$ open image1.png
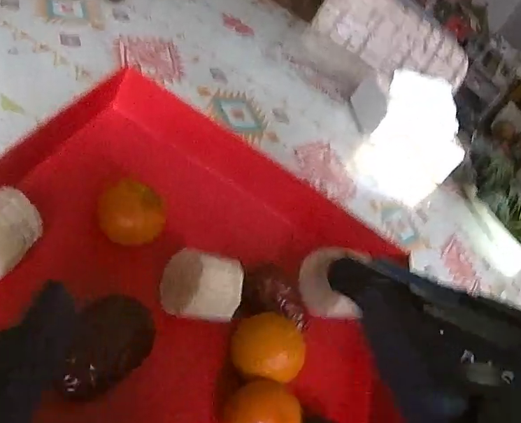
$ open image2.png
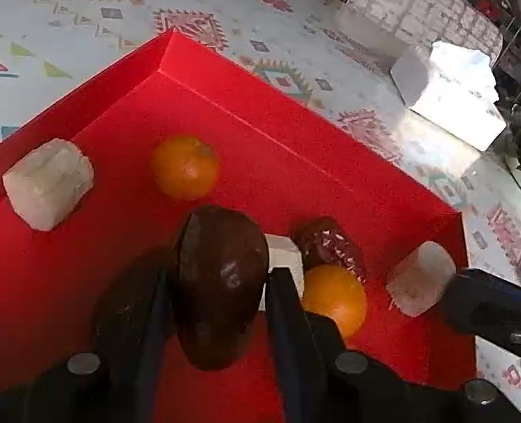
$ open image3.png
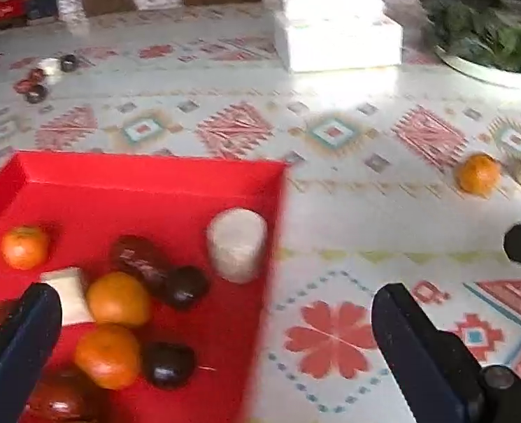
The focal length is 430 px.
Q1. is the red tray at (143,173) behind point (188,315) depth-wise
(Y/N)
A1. Y.

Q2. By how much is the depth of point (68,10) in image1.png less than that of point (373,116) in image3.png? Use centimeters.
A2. 7.5

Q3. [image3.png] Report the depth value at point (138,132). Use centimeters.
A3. 40.3

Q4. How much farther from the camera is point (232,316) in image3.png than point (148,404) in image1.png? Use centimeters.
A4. 8.1

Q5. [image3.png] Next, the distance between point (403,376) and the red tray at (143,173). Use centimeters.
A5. 26.4

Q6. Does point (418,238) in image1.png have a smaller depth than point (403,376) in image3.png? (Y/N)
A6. N.

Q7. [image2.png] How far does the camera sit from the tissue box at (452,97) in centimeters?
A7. 44.3

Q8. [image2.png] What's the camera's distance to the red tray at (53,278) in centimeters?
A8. 15.1

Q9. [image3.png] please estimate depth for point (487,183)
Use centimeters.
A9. 29.4

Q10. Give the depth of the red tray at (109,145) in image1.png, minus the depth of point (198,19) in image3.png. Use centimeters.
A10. -41.7

